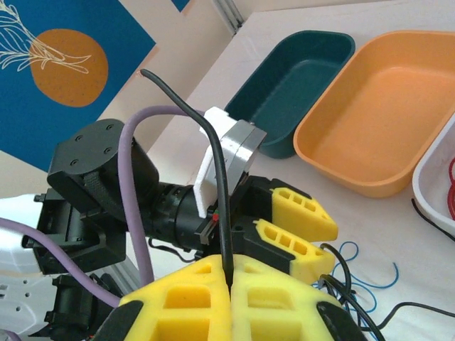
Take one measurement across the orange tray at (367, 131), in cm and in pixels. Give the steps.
Actual size ≈ 24.8 cm
Edges: (336, 181), (431, 31)
Size in pixels = sqrt((431 - 336)^2 + (181 - 31)^2) = 178 px
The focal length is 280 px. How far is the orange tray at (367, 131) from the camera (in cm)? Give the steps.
Distance = focal length * actual size / size in pixels = 280 * 24.8 / 178 = 39.0 cm
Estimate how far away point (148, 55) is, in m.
0.71
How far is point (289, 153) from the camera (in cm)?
46.7
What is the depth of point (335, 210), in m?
0.40
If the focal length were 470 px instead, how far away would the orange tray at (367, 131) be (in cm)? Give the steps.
Distance = focal length * actual size / size in pixels = 470 * 24.8 / 178 = 65.5 cm
